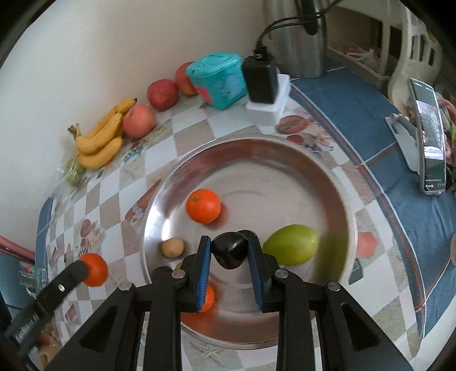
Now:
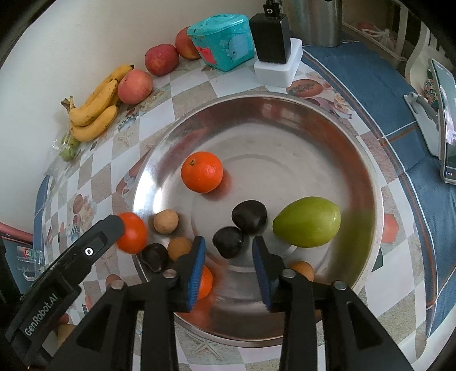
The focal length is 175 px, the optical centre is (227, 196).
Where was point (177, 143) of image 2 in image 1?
[181, 180]
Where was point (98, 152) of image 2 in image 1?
[105, 181]
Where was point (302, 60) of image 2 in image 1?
[290, 95]
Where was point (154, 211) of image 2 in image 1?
[163, 239]
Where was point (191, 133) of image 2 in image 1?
[193, 170]
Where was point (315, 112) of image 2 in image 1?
[297, 151]
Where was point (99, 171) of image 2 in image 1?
[107, 199]
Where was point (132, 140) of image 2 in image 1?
[138, 173]
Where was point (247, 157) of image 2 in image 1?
[241, 192]
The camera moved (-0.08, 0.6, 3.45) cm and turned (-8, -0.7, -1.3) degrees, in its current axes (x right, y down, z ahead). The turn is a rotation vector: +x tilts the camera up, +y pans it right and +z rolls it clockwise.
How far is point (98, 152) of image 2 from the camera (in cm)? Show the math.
In image 1: (105, 181)
Lens distortion: too large to triangulate
Depth by eye: about 27.2 cm
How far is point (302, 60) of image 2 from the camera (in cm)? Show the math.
In image 1: (290, 95)
Lens distortion: too large to triangulate
Depth by eye: about 19.8 cm
